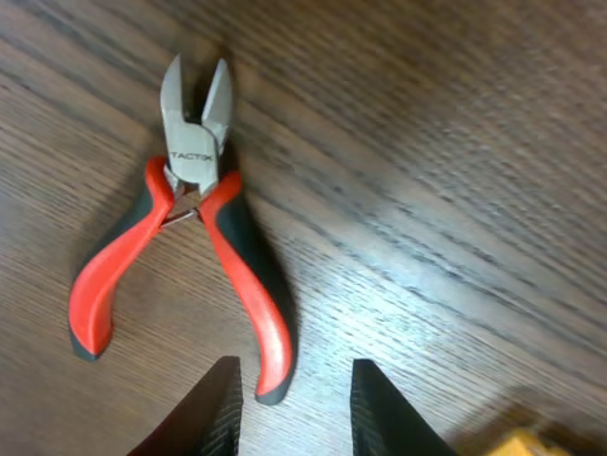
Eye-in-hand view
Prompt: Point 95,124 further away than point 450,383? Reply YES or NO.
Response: NO

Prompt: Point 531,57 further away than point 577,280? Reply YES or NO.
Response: NO

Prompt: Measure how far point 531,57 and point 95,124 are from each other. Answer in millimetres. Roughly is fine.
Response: 107 mm

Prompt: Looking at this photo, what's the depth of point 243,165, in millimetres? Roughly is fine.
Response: 109 mm

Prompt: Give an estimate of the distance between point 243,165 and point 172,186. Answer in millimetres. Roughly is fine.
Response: 19 mm

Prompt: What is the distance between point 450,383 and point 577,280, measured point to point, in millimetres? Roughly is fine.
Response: 52 mm

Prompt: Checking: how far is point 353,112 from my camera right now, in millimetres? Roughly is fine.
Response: 99 mm

